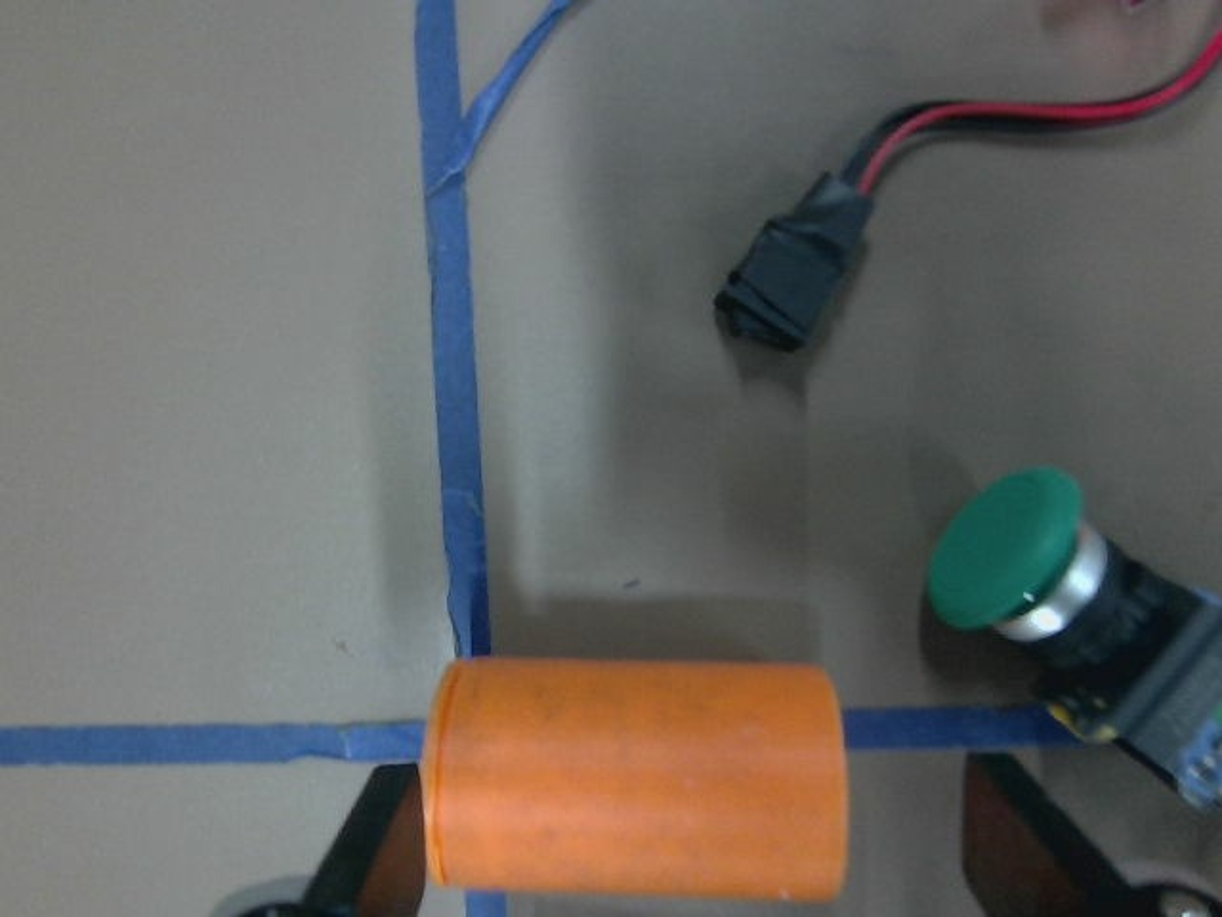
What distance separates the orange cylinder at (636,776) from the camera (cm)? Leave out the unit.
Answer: 15.9
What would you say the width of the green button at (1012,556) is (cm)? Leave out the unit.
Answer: 3.8
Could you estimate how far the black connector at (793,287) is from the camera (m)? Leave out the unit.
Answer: 0.187
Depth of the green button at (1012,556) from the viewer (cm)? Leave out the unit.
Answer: 17.3
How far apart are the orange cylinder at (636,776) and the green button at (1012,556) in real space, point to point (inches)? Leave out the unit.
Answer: 3.3
